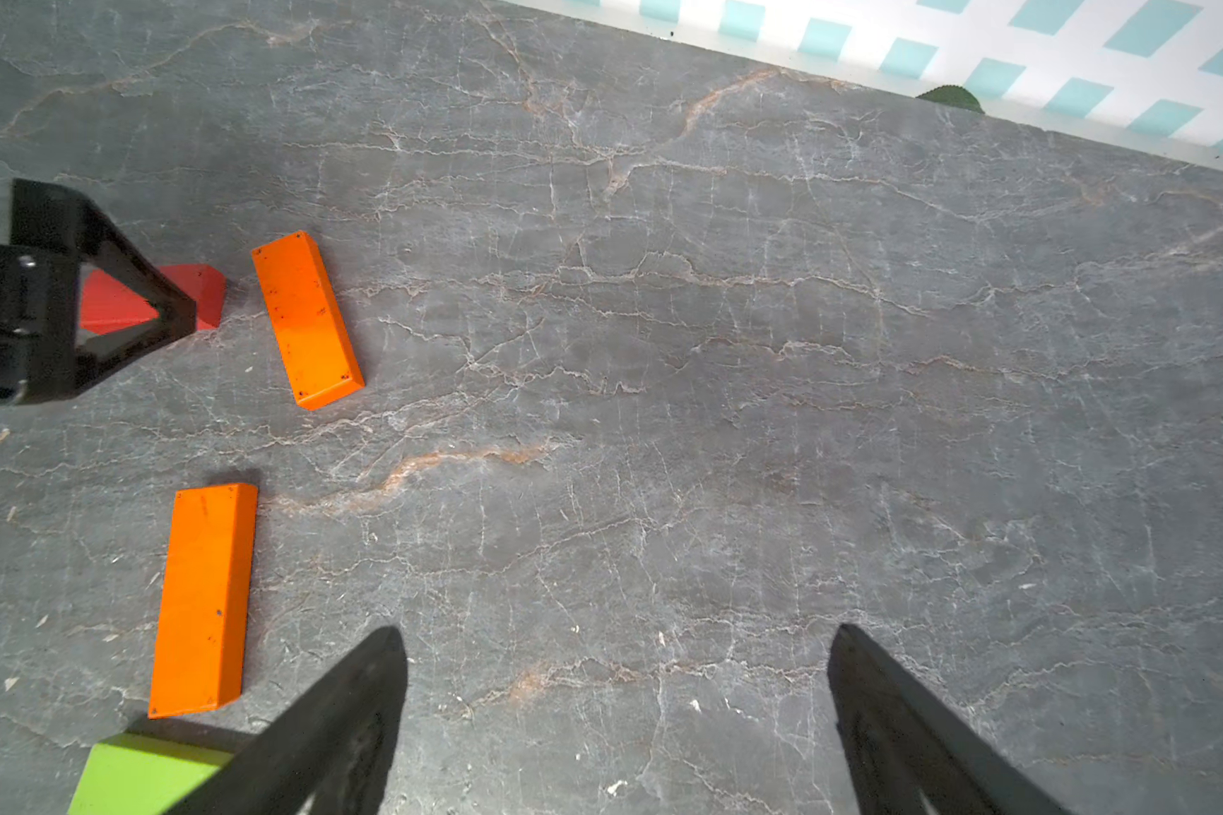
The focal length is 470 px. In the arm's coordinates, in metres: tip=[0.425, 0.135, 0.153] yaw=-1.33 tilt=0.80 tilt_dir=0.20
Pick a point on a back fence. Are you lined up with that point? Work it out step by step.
Back fence: pixel (1052, 44)
Going straight down, the gripper lands at: (608, 611)
Gap right in the image ≈ 0.289 m
Gap up in the image ≈ 0.325 m
Image right, in the arm's axes = (cos(yaw), sin(yaw)) = (cos(-1.33), sin(-1.33)) = (0.238, -0.971)
Image up, in the arm's axes = (-sin(yaw), cos(yaw)) = (0.971, 0.238)
Move = gap right × image right + gap up × image up = 0.289 × (0.238, -0.971) + 0.325 × (0.971, 0.238) = (0.384, -0.203) m
New position = tip + move = (0.425, 0.135) + (0.384, -0.203) = (0.809, -0.068) m
Length of the move = √(0.384² + (-0.203)²) = 0.434 m
Lined up (within 0.02 m)? 0.434 ≥ 0.02, so no
